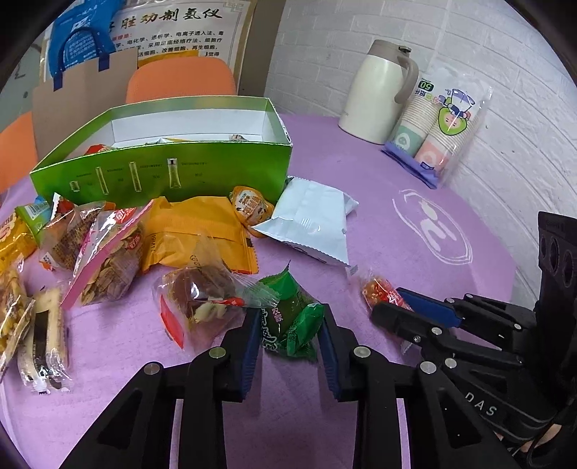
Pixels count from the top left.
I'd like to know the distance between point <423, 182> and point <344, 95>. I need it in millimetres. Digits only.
393
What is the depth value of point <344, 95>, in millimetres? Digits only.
531
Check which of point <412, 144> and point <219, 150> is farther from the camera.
point <412, 144>
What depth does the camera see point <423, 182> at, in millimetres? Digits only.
352
